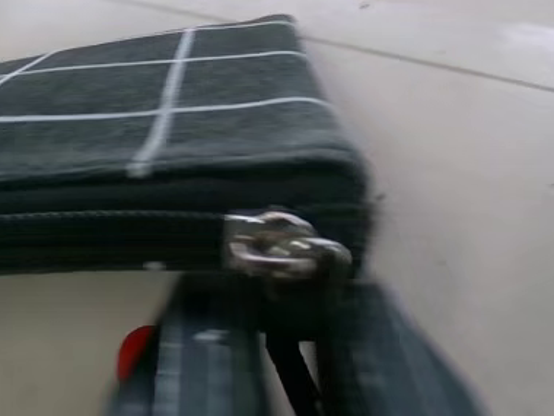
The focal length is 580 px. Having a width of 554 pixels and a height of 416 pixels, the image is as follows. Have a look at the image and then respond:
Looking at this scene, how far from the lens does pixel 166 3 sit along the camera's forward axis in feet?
0.59

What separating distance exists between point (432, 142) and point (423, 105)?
0.46 inches

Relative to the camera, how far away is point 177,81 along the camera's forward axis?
0.378ft

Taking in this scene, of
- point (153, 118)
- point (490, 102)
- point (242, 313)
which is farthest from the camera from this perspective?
point (490, 102)

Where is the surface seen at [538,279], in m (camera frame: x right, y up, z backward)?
(0.054, -0.015, -0.126)

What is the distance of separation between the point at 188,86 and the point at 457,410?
0.07 metres

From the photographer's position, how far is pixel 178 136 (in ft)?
0.27

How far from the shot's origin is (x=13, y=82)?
130mm

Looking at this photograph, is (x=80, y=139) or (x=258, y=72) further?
(x=258, y=72)

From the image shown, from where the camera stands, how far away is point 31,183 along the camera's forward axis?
7.2 cm

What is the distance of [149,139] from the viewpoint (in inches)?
3.22

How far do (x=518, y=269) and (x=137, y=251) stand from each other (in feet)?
0.29

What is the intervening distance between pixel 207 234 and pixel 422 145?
0.09 meters

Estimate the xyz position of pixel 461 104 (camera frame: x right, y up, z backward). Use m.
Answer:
(0.046, 0.026, -0.151)

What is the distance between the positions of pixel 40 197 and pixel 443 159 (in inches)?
3.94

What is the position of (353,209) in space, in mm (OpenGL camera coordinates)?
(10, 0, -75)

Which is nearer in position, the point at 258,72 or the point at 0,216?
the point at 0,216

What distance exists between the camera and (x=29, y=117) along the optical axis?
99 millimetres

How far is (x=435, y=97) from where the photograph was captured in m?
0.15

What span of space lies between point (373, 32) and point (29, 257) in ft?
0.41

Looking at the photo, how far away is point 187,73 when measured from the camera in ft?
0.40

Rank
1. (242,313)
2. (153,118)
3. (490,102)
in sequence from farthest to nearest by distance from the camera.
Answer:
(490,102) > (153,118) > (242,313)

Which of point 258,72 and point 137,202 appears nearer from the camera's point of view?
point 137,202
